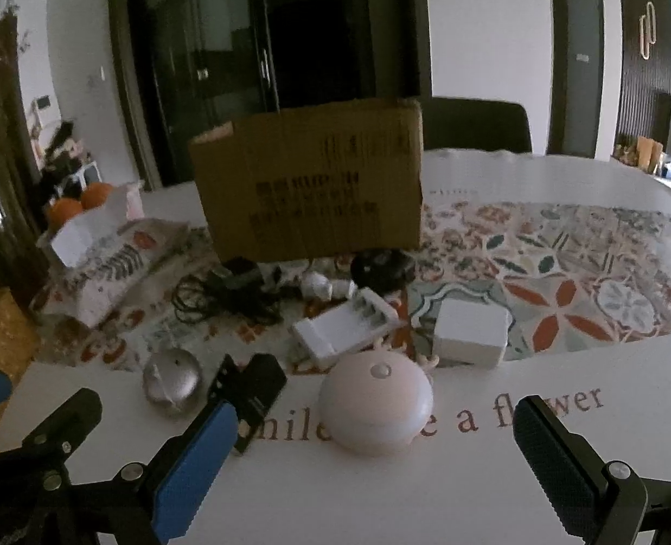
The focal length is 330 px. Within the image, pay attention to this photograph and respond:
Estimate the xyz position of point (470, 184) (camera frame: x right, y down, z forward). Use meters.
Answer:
(0.218, -0.150, 0.509)

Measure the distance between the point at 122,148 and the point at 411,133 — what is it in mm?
1893

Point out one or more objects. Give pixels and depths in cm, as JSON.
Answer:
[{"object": "pink dome", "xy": [376, 401], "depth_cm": 17.7}]

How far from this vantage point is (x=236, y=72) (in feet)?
4.634

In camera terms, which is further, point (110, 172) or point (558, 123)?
point (558, 123)

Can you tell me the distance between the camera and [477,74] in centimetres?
122.8

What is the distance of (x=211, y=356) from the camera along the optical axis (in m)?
0.270

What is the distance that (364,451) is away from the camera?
174 millimetres

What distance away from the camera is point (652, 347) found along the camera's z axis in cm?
18.9

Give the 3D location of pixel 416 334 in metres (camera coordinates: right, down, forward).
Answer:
(0.064, 0.049, 0.257)

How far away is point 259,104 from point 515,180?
1401 millimetres

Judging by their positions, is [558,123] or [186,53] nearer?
[186,53]

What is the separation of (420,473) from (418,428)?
0.029m

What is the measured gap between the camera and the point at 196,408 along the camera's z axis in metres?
0.226

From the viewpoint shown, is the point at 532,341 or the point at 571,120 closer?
the point at 532,341

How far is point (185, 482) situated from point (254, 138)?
0.940 feet

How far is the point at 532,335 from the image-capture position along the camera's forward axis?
0.233 m

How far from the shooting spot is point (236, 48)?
4.392 ft
